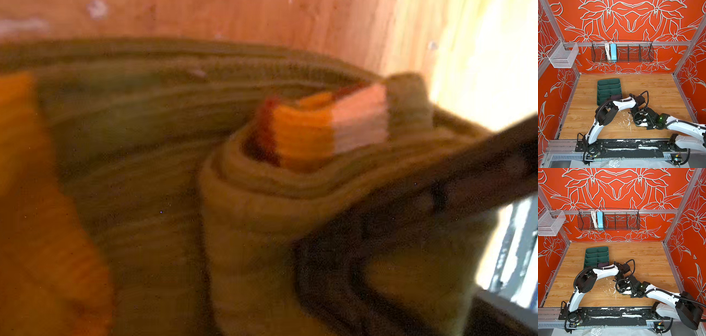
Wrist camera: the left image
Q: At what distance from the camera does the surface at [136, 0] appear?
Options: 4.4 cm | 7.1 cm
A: 7.1 cm
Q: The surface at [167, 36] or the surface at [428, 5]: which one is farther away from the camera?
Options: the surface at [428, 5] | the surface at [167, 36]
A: the surface at [428, 5]
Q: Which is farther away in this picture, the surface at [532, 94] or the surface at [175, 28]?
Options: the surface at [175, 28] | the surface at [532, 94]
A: the surface at [532, 94]
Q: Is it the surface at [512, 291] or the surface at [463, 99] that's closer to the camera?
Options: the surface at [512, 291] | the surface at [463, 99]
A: the surface at [463, 99]
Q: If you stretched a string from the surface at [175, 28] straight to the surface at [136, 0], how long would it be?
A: 0.8 cm
